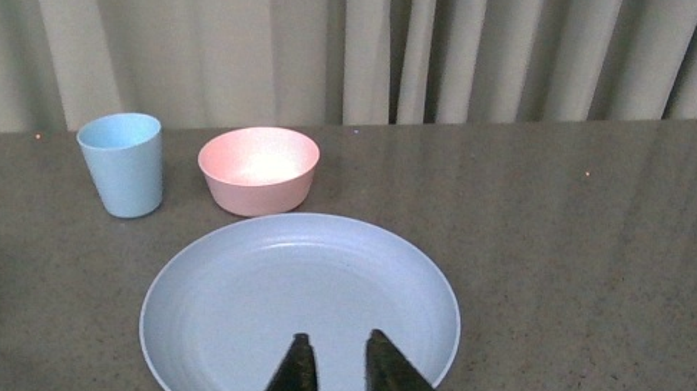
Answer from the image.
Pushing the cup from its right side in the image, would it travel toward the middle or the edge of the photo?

the edge

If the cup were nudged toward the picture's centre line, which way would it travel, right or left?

right

